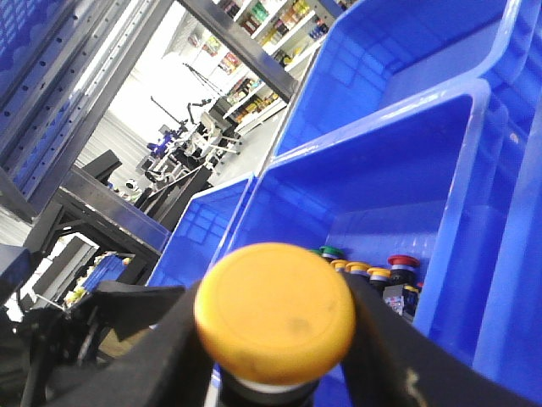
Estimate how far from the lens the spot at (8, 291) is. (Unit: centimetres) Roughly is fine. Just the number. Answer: 28
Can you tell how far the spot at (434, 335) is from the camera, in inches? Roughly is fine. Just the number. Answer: 11
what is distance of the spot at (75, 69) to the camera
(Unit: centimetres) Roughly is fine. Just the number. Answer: 72
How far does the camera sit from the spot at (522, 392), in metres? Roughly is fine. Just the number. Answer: 0.22
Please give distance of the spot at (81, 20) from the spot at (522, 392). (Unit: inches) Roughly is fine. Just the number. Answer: 28
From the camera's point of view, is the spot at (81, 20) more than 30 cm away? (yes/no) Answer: Yes.
